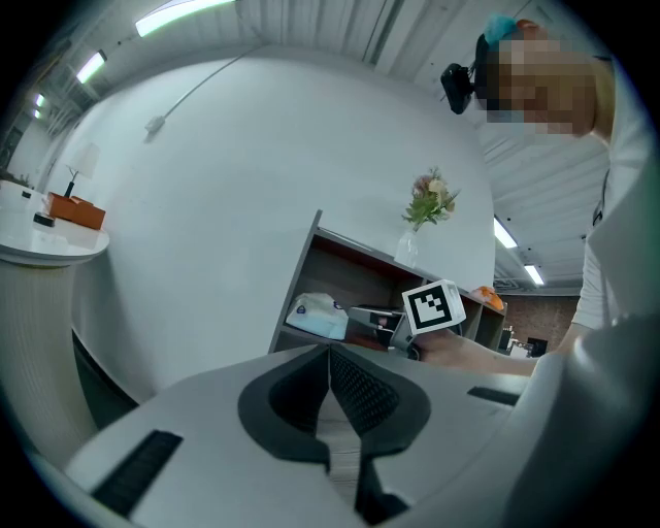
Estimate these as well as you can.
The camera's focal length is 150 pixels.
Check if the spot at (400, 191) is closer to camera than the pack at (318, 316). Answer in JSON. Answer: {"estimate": false}
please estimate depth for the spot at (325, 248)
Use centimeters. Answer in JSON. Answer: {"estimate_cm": 42.0}
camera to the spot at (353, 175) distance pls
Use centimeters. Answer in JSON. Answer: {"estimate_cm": 52.4}
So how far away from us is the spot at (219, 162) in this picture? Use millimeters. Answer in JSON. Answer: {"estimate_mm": 442}
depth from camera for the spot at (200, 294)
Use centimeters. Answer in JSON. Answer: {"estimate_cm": 39.7}
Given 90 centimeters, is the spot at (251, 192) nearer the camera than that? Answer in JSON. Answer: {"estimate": true}
